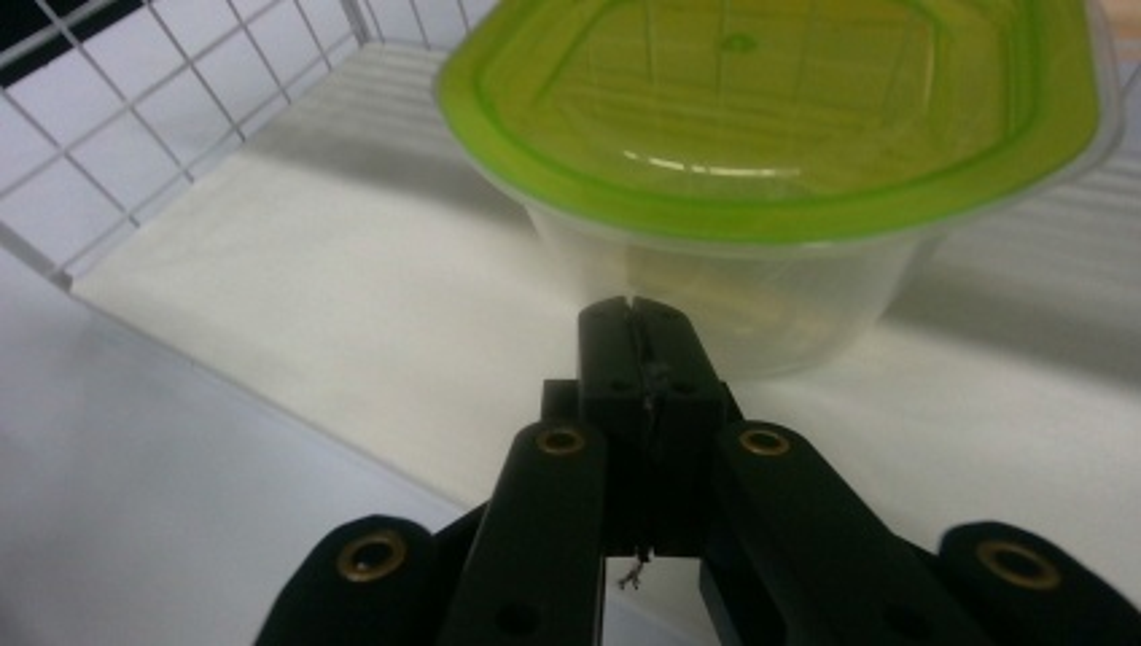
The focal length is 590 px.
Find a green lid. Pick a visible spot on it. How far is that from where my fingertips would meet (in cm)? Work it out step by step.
Where the fingertips would meet: pixel (615, 356), depth ≈ 11.2 cm
Green lid: pixel (749, 122), depth ≈ 18.5 cm
Forward = object depth - fingertip depth = 18.5 - 11.2 = 7.3 cm
Right of the fingertips ≈ 4.8 cm
Down from the fingertips ≈ -7.0 cm
Total distance = √(forward² + right² + down²) = √(7.3² + 4.8² + (-7.0)²) = 11.2 cm
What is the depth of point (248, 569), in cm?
13.6
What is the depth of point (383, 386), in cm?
14.5
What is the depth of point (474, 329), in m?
0.15
